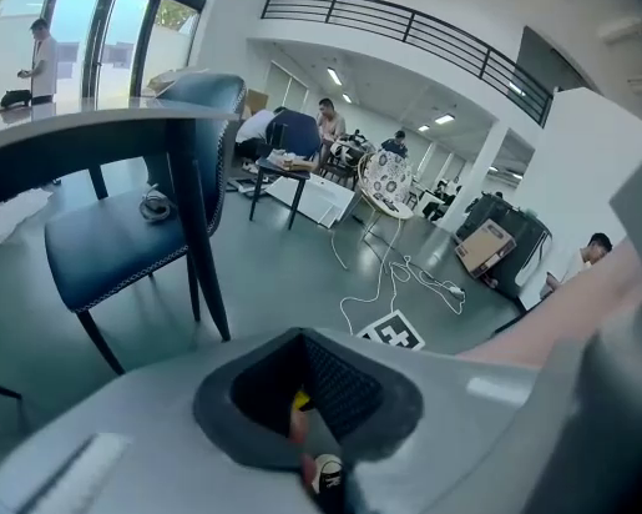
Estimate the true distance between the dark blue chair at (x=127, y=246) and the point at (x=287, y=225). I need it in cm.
Approximately 115.7 centimeters.

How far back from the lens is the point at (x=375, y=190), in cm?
Approximately 129.4 centimeters.

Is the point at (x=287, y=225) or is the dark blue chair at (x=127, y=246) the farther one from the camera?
The point at (x=287, y=225).

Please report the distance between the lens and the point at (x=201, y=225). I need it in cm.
Approximately 29.6 centimeters.

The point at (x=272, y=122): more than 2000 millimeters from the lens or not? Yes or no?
No.

